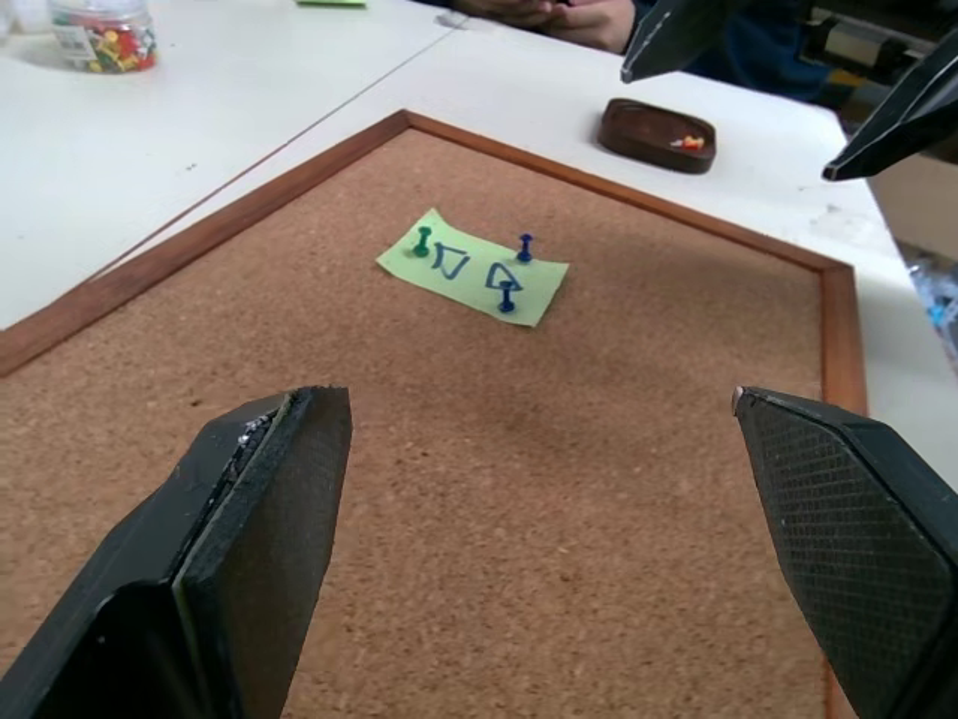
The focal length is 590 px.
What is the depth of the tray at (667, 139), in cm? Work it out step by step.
Physical size: about 9.1 cm
Endpoints: (601, 121), (716, 153)
Size in pixels = sqrt((716 - 601)^2 + (153 - 121)^2) = 119 px
Depth = focal length * physical size / size in pixels = 590 * 9.1 / 119 = 45.1 cm
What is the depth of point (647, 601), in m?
0.168
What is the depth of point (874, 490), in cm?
6.7
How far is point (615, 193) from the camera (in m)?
0.358
